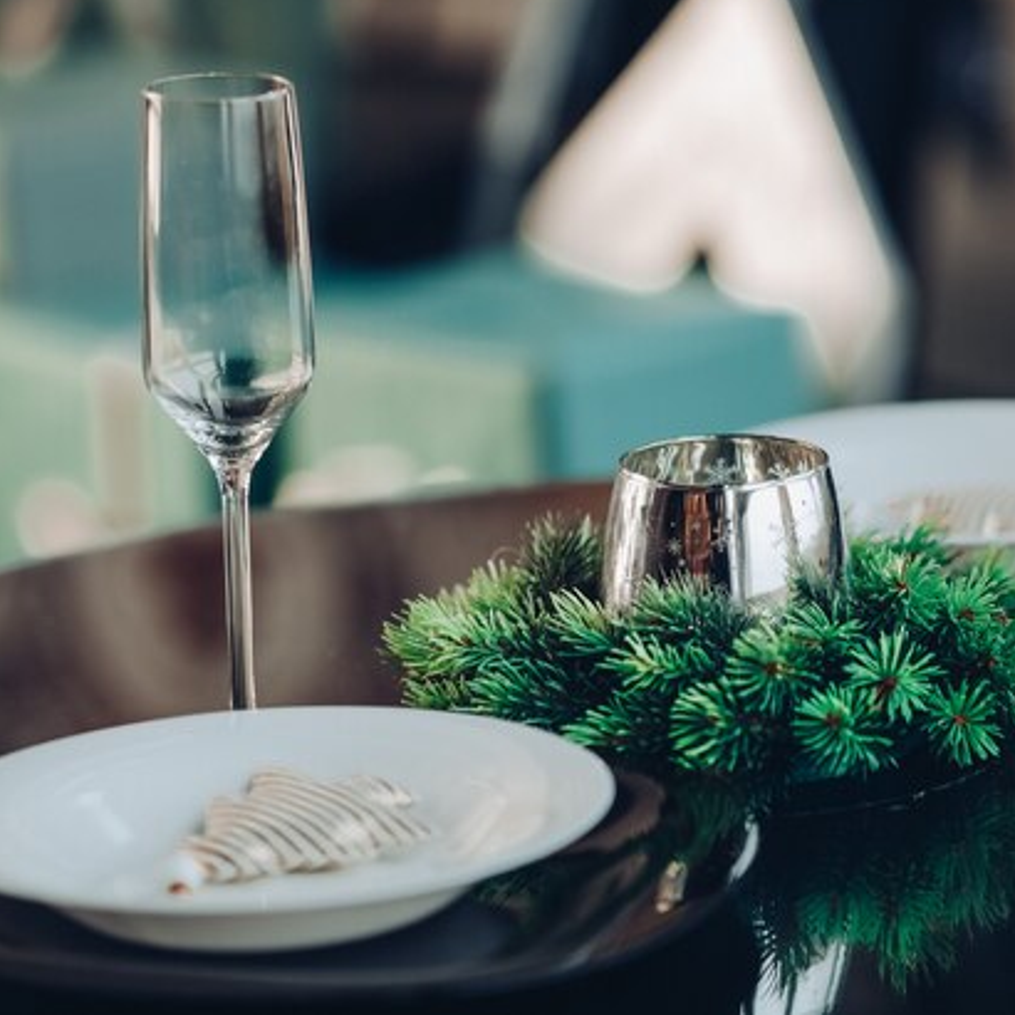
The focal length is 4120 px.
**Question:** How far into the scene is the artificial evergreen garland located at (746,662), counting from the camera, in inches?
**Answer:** Depth: 53.4 in.

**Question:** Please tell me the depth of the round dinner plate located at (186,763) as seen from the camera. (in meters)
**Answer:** It's roughly 1.356 m from the lens.

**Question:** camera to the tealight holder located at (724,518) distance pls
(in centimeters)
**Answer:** Roughly 140.3 cm from the viewpoint.

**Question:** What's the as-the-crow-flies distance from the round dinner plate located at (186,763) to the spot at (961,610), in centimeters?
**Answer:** The distance is about 26.6 cm.

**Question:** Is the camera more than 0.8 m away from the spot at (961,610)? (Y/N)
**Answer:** Y.

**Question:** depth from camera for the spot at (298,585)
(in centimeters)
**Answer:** The depth is 172.3 cm.

